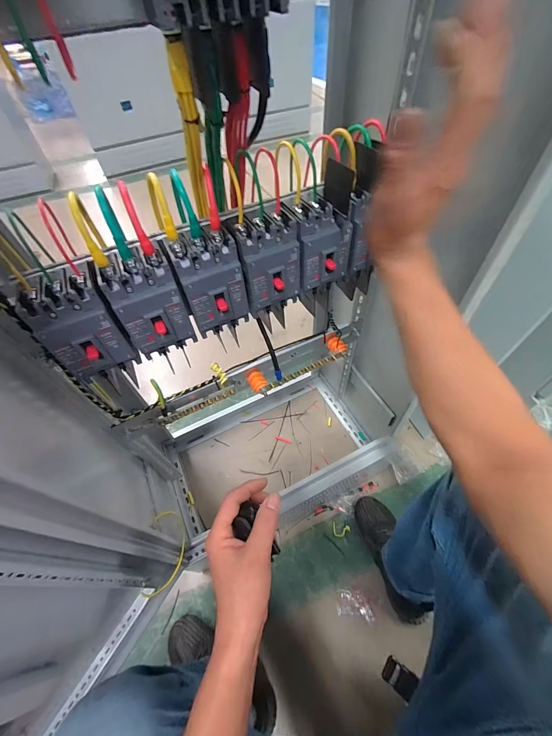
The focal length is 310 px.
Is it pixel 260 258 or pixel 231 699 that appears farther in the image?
pixel 260 258

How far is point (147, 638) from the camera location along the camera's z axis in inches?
28.66

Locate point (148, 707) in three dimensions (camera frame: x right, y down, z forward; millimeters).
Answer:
(-128, 339, 308)

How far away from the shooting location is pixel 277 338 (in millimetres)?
1255

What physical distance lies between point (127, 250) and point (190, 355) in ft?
2.733

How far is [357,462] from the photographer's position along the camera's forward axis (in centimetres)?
78.3

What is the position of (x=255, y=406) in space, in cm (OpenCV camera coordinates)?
(-7.1, 13.4, 108.4)

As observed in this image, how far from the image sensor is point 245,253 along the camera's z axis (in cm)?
37.8

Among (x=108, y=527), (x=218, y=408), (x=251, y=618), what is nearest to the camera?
(x=251, y=618)

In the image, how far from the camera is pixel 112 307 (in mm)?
342

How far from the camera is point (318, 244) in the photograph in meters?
0.407

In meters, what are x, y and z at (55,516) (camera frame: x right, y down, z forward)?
(-0.231, 0.155, 0.324)

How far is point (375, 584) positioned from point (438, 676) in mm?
385

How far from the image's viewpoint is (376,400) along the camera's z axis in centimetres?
80.6

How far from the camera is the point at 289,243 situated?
39.1 centimetres

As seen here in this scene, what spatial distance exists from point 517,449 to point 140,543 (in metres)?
0.520

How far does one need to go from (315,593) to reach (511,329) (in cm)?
75.3

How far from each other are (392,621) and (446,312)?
758mm

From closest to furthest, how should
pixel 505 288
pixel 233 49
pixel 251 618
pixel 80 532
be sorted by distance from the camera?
pixel 233 49
pixel 251 618
pixel 80 532
pixel 505 288

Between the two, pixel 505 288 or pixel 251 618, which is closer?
pixel 251 618

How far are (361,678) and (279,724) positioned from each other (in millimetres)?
189

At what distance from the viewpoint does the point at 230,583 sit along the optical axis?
0.305 m

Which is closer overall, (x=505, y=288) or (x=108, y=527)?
(x=108, y=527)
